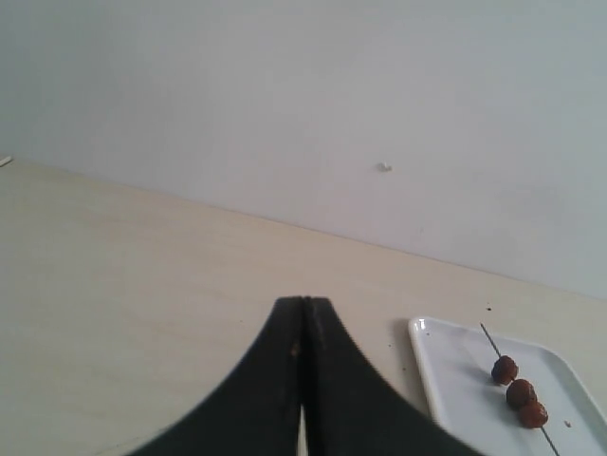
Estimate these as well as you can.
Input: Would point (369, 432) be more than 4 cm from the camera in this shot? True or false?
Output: true
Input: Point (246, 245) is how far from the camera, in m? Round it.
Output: 0.62 m
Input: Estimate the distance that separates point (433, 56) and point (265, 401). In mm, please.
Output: 597 mm
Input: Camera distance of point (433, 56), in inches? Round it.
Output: 24 in
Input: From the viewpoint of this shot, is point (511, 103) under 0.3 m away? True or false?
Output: false
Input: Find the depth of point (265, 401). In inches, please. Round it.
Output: 3 in
